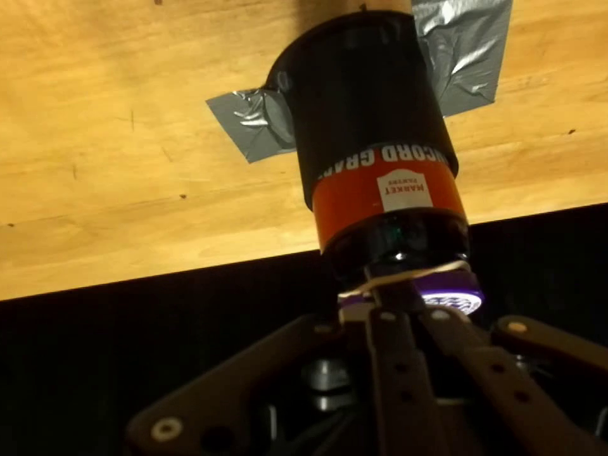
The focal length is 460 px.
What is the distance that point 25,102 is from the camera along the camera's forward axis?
9.68 inches

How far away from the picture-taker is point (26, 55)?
218mm

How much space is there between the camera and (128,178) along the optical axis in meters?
0.325

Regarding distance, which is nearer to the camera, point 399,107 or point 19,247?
point 399,107

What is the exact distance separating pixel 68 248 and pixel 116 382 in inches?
14.59

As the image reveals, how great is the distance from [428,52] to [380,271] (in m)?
0.133

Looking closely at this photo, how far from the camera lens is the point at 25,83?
233mm

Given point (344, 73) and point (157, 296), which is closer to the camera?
point (344, 73)

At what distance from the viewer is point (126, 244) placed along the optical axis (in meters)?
0.426

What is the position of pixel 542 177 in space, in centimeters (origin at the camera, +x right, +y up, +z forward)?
(21.4, 4.6, 41.9)

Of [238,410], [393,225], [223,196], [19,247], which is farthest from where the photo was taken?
[19,247]

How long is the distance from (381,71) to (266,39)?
0.059m

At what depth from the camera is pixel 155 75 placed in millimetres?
241

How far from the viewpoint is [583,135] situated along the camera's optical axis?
0.361 metres

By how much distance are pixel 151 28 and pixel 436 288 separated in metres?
0.172

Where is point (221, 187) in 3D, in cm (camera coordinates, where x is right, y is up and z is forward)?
(-6.3, 3.1, 35.5)

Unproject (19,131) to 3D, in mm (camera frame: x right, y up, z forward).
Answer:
(-162, 55, 265)

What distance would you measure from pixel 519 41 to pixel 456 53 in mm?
35

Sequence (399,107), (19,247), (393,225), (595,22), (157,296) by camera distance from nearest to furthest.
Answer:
(393,225) → (399,107) → (595,22) → (19,247) → (157,296)

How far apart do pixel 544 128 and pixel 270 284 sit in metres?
0.500

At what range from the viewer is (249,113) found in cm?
27.6

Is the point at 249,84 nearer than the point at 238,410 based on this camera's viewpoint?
No

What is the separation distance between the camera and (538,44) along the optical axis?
0.262m
